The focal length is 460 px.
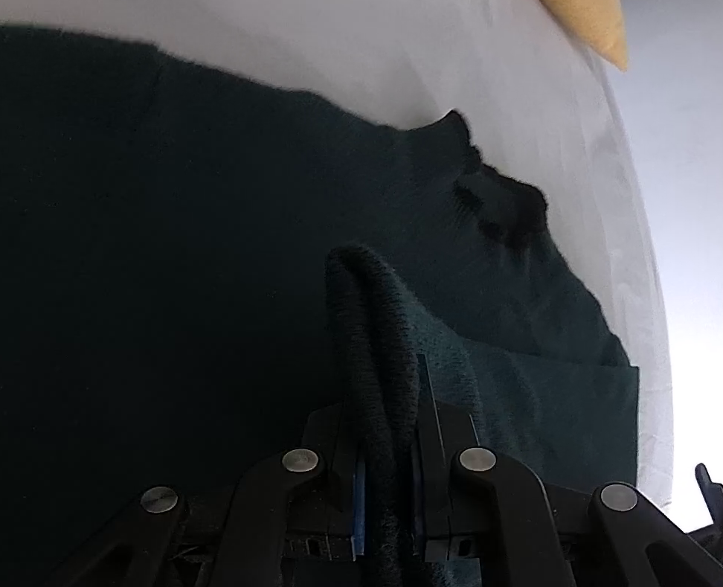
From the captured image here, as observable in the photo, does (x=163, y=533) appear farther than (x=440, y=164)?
No

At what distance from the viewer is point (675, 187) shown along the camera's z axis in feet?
4.979

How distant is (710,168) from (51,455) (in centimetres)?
203.7

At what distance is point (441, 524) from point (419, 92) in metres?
0.257

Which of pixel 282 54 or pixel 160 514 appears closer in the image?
pixel 160 514

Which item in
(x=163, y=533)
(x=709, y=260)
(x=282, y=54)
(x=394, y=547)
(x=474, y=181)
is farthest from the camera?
(x=709, y=260)

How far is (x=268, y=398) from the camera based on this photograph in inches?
6.07

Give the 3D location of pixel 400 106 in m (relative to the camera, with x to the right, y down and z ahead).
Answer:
(0.022, -0.108, 0.250)

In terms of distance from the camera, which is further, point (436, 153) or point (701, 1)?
point (701, 1)

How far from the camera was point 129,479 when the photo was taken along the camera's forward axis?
11.7cm

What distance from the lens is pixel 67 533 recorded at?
0.100 m

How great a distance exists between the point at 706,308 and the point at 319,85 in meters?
1.770

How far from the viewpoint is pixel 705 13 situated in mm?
1386

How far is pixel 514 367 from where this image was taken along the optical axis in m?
0.258

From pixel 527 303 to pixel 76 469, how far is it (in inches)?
10.47

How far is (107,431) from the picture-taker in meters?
0.116

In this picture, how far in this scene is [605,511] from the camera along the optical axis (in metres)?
0.066

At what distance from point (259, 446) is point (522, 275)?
20.9cm

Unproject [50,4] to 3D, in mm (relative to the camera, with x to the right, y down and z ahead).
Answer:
(-117, -102, 116)

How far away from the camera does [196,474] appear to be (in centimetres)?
13.2

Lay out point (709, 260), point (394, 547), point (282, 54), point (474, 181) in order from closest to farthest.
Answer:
point (394, 547), point (282, 54), point (474, 181), point (709, 260)

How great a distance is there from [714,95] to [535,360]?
6.445 ft

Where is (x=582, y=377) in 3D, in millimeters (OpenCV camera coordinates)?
(160, 64, 307)
